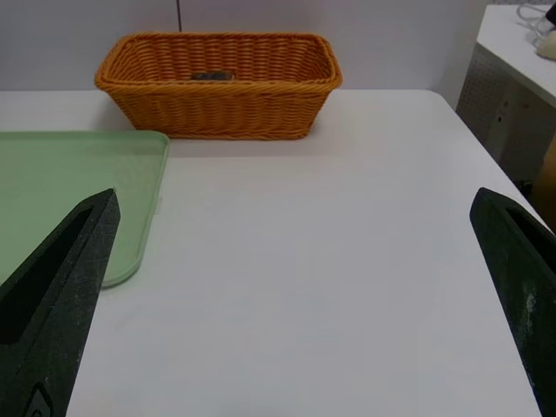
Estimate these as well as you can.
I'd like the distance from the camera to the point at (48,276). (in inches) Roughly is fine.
About 3 in

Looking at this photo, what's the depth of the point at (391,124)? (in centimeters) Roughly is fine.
About 64 cm

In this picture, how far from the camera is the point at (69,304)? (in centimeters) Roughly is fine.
About 8 cm

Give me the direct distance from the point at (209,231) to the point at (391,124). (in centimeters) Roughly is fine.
About 32 cm

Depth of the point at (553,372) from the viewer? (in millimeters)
About 84 mm

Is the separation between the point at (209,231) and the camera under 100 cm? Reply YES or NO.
YES

